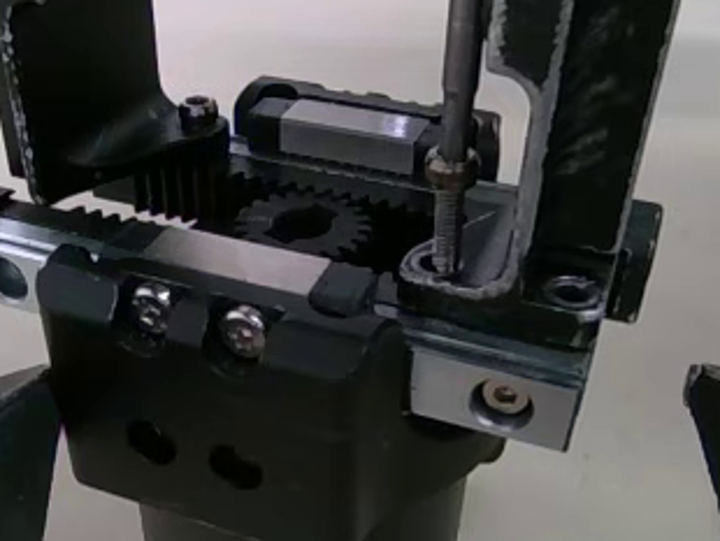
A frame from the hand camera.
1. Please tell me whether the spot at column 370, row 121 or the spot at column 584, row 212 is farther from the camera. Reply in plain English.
The spot at column 370, row 121 is more distant.
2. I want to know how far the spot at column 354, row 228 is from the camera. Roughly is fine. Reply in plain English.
I'd estimate 11 centimetres.
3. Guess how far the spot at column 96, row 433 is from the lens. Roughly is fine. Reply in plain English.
10 centimetres from the camera.
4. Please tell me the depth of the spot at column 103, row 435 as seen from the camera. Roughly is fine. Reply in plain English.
It's about 10 centimetres away.
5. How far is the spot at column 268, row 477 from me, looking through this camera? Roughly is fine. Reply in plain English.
Approximately 9 centimetres.
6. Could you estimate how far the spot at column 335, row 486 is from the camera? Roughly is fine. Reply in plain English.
Roughly 9 centimetres from the viewpoint.
